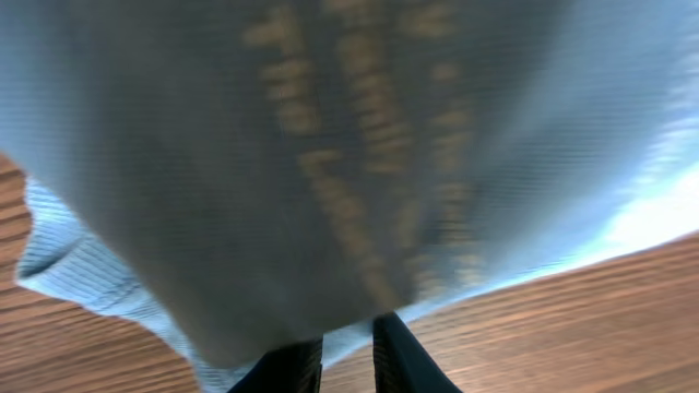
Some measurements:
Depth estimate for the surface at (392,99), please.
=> I'd estimate 7.4 cm.
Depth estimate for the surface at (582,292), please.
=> I'd estimate 11.3 cm.
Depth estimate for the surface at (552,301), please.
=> I'd estimate 11.4 cm.
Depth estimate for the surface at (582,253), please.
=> I'd estimate 10.4 cm.
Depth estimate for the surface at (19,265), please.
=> I'd estimate 8.7 cm.
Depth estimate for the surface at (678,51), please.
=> I'd estimate 7.4 cm.
